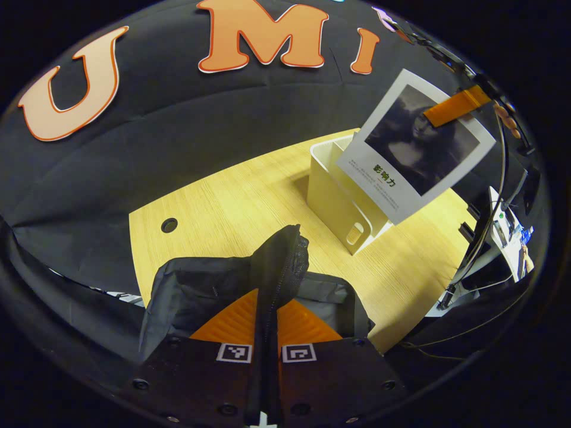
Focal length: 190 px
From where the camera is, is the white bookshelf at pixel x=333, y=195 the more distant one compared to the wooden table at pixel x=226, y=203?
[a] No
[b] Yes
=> [a] No
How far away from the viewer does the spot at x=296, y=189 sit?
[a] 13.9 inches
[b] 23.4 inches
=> [b] 23.4 inches
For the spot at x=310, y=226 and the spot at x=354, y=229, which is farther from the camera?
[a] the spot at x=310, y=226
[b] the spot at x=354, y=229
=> [a] the spot at x=310, y=226
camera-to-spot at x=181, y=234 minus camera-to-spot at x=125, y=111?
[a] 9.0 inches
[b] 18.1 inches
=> [a] 9.0 inches
